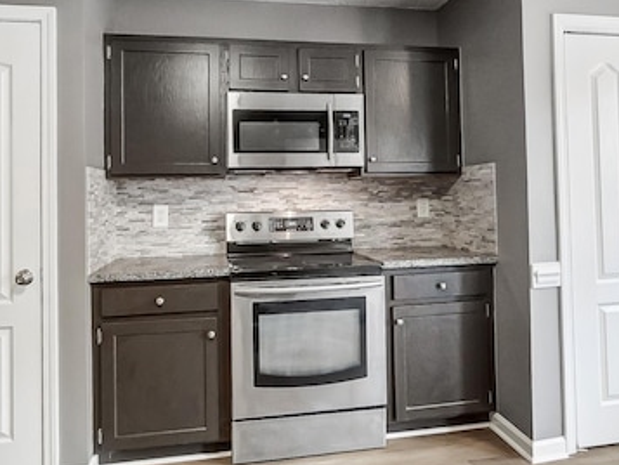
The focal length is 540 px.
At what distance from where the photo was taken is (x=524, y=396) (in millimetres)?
2773

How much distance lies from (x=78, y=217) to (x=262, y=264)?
3.10 ft

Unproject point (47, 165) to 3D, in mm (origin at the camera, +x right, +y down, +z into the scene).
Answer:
(-1190, -310, 2466)

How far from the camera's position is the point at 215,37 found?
331cm

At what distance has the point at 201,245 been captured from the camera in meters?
3.47

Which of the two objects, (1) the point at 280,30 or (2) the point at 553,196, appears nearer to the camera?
(2) the point at 553,196

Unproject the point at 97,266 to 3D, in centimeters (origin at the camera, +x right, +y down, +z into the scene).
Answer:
(-110, 17, 287)

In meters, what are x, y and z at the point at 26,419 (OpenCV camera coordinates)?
(-1.26, 0.82, 2.52)

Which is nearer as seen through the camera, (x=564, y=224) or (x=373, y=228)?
(x=564, y=224)

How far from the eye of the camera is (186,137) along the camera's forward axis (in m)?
3.07

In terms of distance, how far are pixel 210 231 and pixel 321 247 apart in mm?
716

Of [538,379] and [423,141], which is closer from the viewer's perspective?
[538,379]

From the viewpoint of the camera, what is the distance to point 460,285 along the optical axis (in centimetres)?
299

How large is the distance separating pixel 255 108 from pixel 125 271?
116cm

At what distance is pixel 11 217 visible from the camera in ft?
8.09

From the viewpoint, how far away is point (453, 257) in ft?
9.89

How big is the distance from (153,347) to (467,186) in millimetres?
2022

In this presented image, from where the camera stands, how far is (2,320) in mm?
2480

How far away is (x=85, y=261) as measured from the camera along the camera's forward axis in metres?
2.57

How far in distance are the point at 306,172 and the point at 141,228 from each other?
3.60ft

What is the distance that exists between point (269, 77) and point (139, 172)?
3.06 ft
